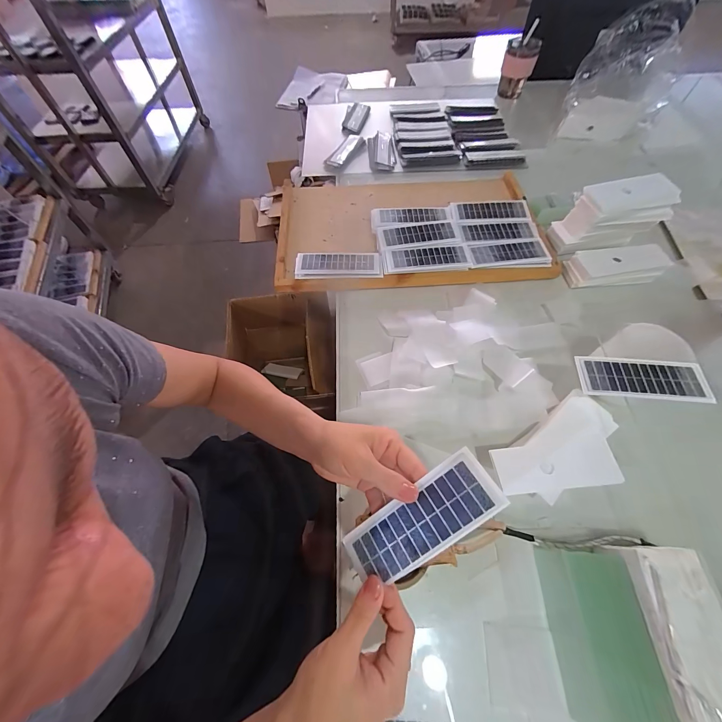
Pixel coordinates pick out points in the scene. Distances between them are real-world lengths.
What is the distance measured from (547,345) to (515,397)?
11.7cm

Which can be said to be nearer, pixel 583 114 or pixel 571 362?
pixel 571 362

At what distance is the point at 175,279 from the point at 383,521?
198.8cm

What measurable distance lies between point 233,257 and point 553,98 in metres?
1.554

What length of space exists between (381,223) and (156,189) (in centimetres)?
185.7

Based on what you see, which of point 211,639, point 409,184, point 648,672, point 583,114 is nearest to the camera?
point 648,672

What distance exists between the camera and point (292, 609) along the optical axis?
1.613 feet

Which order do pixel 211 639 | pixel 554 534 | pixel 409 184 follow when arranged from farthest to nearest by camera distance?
pixel 409 184, pixel 211 639, pixel 554 534

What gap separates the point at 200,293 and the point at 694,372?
1990 mm

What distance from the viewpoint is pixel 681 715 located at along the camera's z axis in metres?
0.260

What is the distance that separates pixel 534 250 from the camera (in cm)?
57.5

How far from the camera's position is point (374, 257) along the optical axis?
56.6 centimetres

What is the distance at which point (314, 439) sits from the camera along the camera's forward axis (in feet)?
0.973

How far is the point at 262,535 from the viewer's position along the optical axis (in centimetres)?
44.2

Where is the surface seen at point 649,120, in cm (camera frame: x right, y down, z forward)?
(75.4, -62.7, 82.6)

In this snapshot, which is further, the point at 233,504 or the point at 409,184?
the point at 409,184

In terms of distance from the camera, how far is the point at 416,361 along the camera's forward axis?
46.8 centimetres

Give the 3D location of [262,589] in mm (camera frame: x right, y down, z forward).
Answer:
(-156, 361, 501)

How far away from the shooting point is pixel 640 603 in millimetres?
299

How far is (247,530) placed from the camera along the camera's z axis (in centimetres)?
43.7

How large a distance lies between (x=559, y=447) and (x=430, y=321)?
0.805 ft

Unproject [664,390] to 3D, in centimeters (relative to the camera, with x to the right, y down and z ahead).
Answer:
(35.8, 3.5, 37.4)

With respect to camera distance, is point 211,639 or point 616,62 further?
point 616,62
